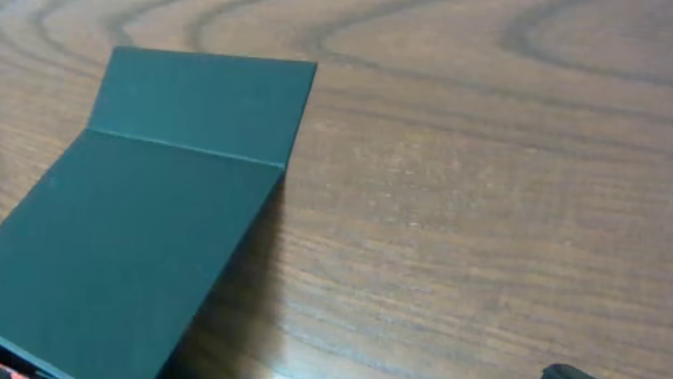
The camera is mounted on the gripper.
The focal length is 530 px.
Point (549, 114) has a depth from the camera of 31.6 cm.
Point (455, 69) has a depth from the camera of 34.2 cm.
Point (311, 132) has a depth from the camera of 36.6 cm.
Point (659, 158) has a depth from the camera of 29.2 cm.
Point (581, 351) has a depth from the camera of 27.9 cm.
